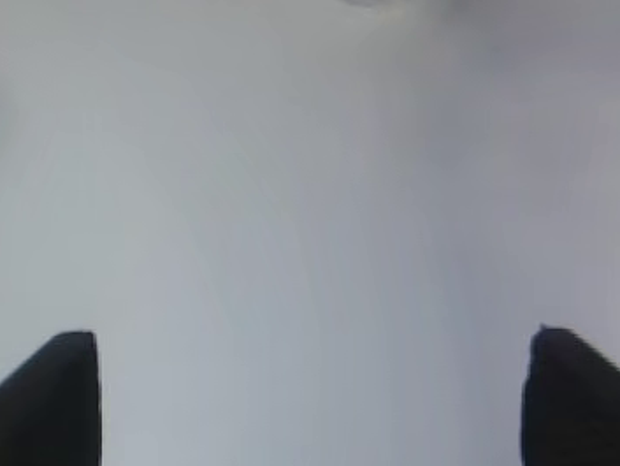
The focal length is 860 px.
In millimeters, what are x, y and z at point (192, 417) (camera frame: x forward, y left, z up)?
(412, 55, -86)

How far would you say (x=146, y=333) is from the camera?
0.414 metres

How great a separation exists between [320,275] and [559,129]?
137 millimetres

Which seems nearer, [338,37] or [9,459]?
[9,459]

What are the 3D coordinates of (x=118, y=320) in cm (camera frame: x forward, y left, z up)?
(41.4, 9.1, -4.1)

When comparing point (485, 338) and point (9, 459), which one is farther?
point (485, 338)

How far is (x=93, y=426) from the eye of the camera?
0.384 ft

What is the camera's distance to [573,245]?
1.380ft

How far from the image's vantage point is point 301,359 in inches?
16.31

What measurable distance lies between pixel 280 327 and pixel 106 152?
0.394 ft

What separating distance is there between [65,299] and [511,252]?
215 millimetres

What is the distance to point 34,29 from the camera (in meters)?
0.423

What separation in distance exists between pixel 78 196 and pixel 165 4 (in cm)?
10.5

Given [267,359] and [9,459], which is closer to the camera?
[9,459]

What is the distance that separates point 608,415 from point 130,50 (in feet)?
1.201

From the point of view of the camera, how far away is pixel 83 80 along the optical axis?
42.1 cm

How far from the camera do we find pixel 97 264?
16.36 inches

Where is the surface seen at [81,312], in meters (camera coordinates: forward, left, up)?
(0.414, 0.109, -0.037)

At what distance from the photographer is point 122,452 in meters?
0.410

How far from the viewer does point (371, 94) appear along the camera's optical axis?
0.423 metres

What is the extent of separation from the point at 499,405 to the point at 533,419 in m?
0.309
